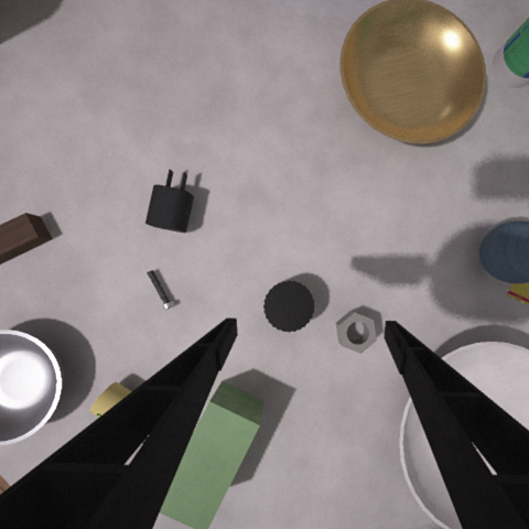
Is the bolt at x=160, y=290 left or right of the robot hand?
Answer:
left
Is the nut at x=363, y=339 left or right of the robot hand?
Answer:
right
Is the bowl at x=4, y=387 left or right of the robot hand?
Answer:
left
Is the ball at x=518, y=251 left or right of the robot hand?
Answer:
right
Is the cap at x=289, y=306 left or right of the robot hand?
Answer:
left
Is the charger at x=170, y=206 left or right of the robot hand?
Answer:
left
